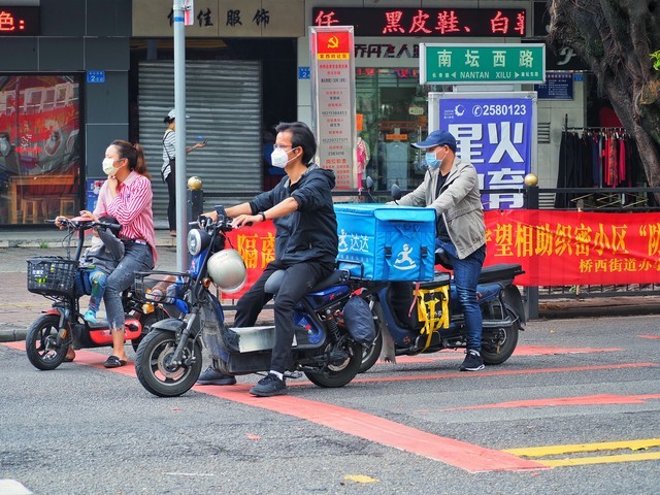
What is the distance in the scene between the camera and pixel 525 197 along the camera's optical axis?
12859 millimetres

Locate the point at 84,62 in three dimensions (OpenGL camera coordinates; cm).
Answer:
(-402, 303, -2056)

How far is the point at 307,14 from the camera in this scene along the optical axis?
21.6m

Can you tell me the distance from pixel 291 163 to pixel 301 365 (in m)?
1.38

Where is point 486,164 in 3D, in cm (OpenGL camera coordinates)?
(176, 94, -1418)

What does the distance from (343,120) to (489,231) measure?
290 cm

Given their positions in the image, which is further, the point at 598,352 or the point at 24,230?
the point at 24,230

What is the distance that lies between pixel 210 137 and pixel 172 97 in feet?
3.24

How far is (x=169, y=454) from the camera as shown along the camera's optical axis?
653 cm

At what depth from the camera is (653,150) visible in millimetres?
14992

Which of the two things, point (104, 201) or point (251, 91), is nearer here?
point (104, 201)

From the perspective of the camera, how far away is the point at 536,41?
22438mm

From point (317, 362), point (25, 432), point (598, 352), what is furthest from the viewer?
point (598, 352)

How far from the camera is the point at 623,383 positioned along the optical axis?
353 inches

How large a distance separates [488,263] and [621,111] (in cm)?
395

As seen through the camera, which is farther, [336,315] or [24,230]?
[24,230]

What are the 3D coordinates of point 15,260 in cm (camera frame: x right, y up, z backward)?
(-441, -18, -1764)

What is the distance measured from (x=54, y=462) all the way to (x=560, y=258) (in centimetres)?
771

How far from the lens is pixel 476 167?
46.2 ft

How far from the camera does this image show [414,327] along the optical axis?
911 cm

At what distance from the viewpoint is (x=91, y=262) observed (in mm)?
9828

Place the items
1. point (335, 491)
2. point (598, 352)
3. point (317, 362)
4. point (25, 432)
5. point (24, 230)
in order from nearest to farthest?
point (335, 491) < point (25, 432) < point (317, 362) < point (598, 352) < point (24, 230)

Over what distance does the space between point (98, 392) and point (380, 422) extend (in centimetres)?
221
